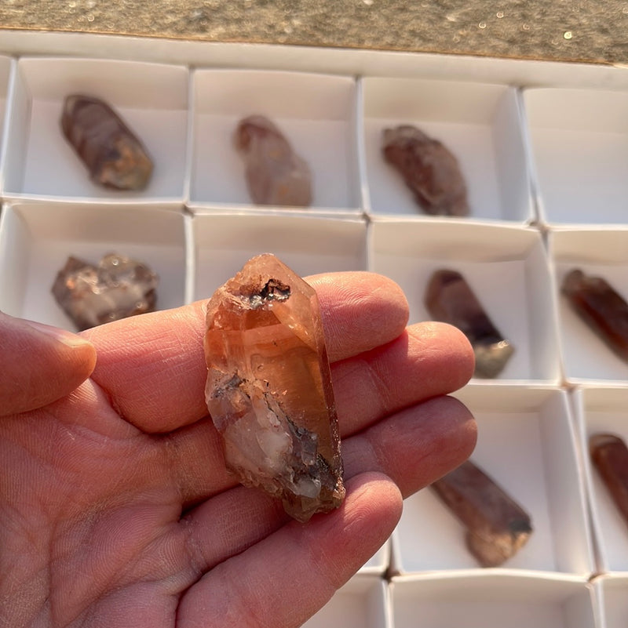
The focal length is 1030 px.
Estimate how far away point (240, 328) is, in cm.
21.8
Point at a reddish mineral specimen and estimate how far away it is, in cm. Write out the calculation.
Pixel: (273, 388)
Edge pixels: (247, 263), (304, 520)
Size in pixels = √((304 − 247)² + (520 − 263)²) = 263 px
Actual size ≈ 5.6 cm
Depth = focal length × actual size / size in pixels = 1030 × 5.6 / 263 = 21.9 cm
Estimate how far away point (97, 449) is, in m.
0.223
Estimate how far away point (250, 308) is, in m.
0.218
